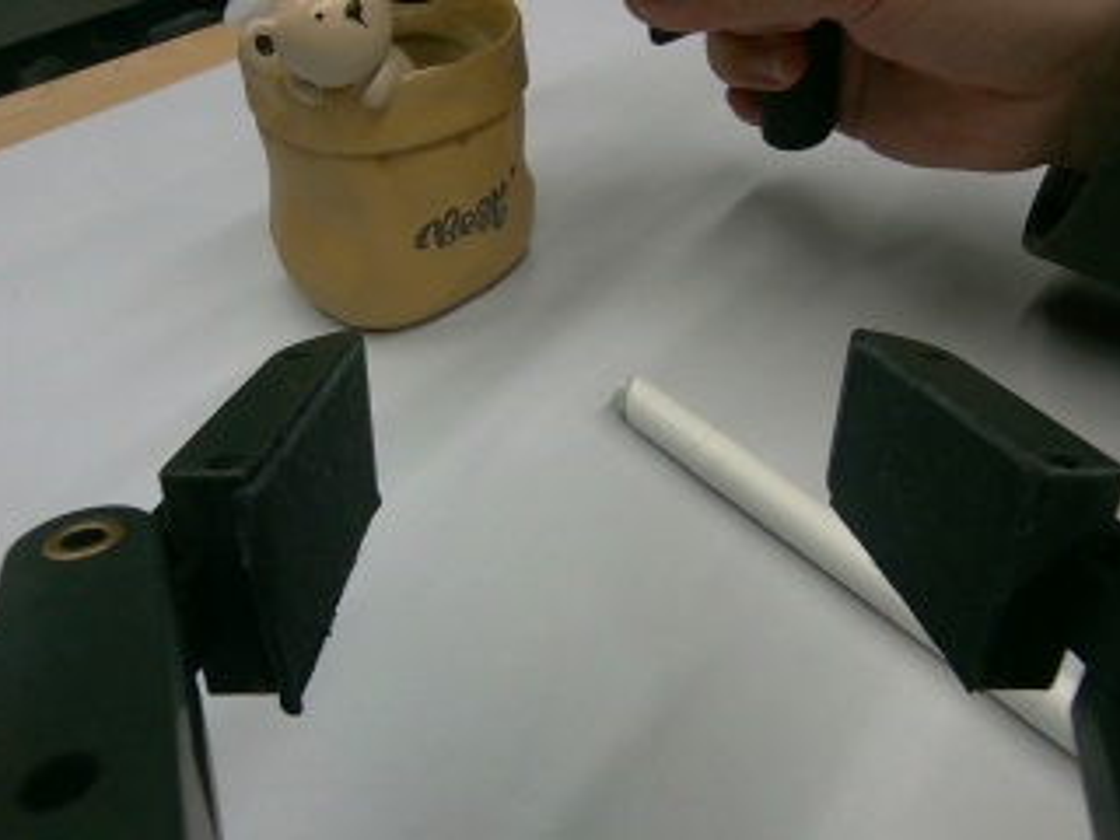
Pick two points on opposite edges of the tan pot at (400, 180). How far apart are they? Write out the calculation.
Physical size ≈ 7.5 cm
Edges: (270, 189), (522, 142)
Apparent size = √((522 − 270)² + (189 − 142)²) = 256 px
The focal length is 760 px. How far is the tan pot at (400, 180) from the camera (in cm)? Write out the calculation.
Distance from the camera = focal length × physical size ÷ apparent size = 760 × 7.5 ÷ 256 = 22.3 cm
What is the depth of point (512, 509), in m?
0.197
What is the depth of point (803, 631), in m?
0.173
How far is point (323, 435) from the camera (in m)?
0.087
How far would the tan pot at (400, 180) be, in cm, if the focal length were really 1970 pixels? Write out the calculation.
Distance from the camera = focal length × physical size ÷ apparent size = 1970 × 7.5 ÷ 256 = 57.7 cm
